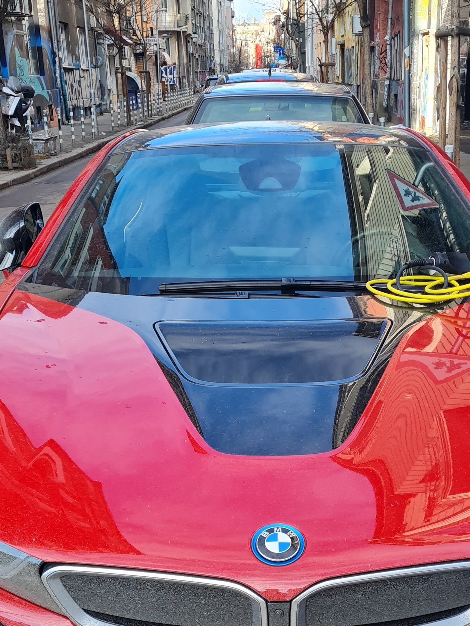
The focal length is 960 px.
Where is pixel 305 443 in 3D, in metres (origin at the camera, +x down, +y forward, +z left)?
(0.30, 2.19, -0.16)

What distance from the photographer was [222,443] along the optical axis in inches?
86.6

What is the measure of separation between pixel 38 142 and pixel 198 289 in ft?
81.4

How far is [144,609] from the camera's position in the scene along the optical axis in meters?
1.99

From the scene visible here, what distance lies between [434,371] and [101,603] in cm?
106

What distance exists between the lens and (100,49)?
5229cm

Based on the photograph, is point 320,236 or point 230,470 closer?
point 230,470

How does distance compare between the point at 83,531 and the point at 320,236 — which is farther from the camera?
the point at 320,236

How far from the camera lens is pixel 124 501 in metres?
2.07

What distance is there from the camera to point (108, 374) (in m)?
2.55

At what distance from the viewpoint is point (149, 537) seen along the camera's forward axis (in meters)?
1.99

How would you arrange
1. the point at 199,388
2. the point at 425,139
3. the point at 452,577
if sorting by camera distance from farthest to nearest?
1. the point at 425,139
2. the point at 199,388
3. the point at 452,577

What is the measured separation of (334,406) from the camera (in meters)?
2.34

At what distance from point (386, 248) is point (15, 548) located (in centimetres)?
172

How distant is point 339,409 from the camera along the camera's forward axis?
7.62ft

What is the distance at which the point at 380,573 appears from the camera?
193 centimetres

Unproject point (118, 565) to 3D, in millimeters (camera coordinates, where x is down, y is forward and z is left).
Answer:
(528, 1979, 245)

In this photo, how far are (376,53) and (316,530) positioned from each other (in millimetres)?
33491

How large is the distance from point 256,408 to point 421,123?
931 inches

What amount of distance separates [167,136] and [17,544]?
2.35 m

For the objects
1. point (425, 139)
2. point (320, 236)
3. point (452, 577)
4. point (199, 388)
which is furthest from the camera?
point (425, 139)

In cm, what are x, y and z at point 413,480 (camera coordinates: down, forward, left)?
(37, 208, -39)

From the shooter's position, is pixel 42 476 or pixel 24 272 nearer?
pixel 42 476
